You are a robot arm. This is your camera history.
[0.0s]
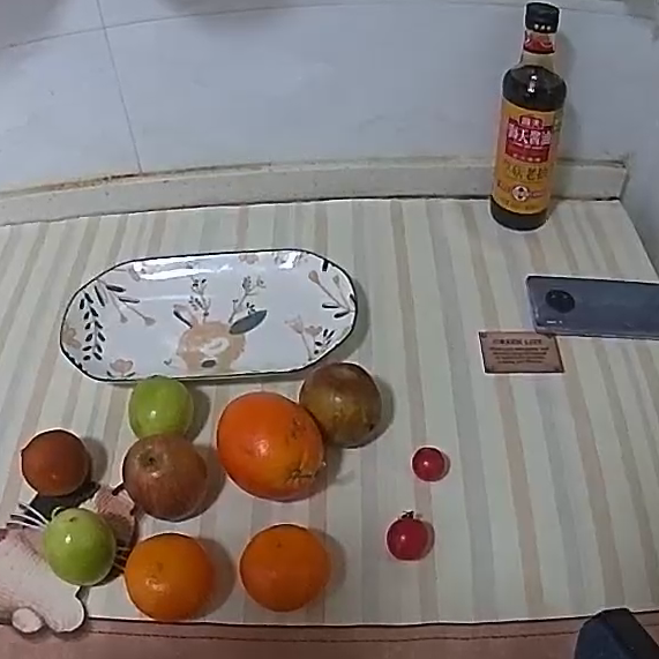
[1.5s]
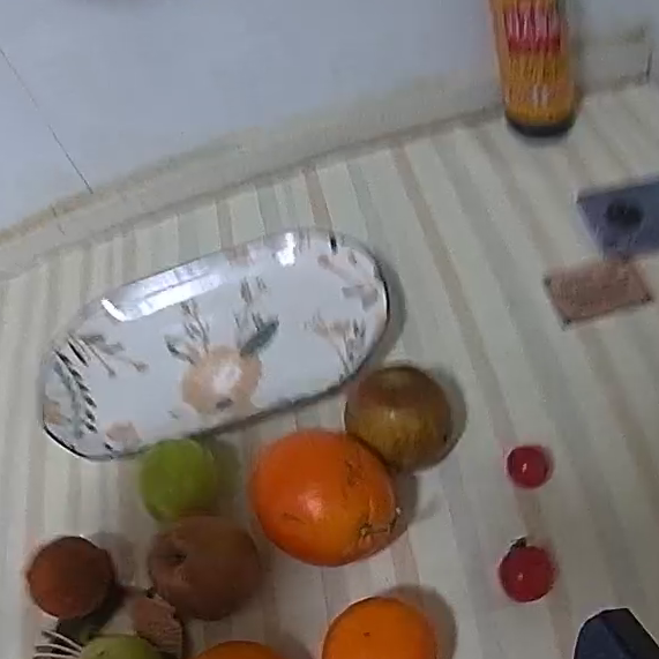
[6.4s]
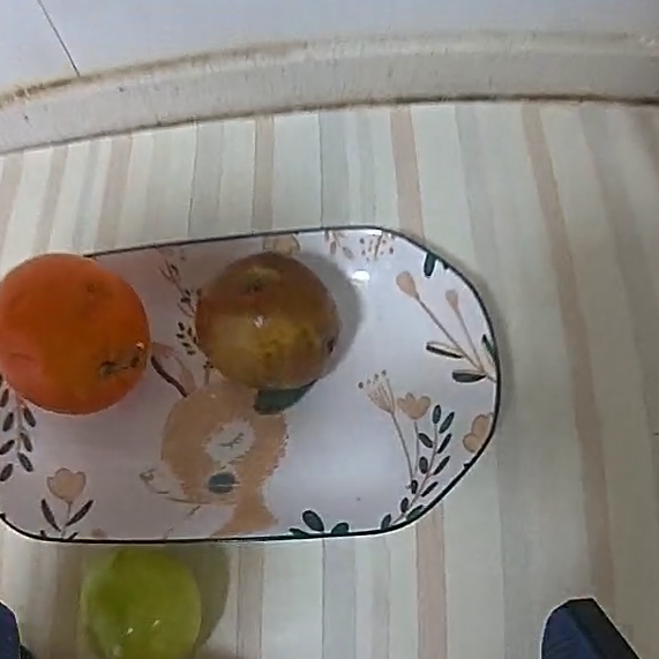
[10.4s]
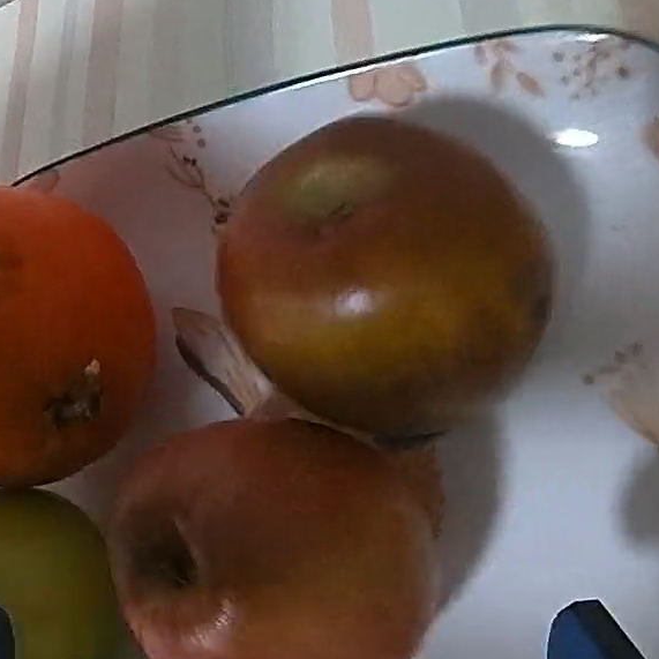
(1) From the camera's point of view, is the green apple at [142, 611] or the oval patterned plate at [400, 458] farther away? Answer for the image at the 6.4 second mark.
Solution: The oval patterned plate.
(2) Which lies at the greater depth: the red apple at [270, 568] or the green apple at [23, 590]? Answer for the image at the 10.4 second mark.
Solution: The green apple.
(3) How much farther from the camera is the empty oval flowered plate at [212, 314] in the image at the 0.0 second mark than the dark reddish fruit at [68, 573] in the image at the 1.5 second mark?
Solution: 9.7 in.
